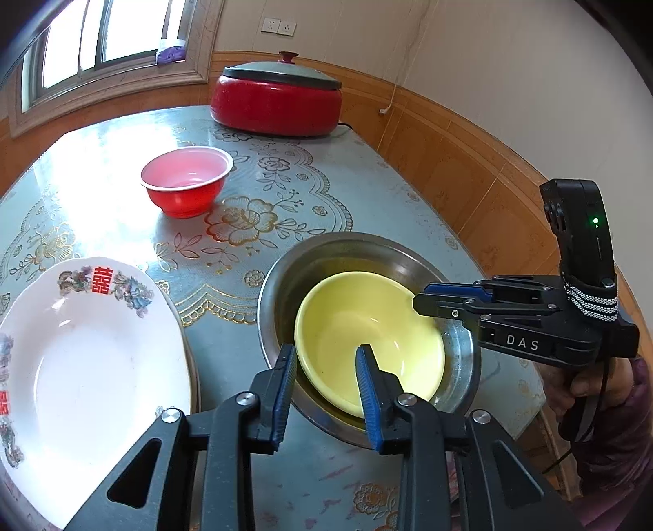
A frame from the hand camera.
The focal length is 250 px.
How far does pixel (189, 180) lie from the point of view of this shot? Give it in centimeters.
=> It's about 27.6 cm away.
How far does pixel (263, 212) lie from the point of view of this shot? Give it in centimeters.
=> It's about 29.6 cm away.
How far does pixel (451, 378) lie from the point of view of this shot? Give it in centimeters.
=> It's about 16.8 cm away.
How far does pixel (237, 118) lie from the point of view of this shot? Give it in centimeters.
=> It's about 41.7 cm away.
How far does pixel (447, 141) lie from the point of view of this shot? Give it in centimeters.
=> It's about 101.6 cm away.
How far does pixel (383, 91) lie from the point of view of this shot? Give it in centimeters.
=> It's about 119.8 cm away.
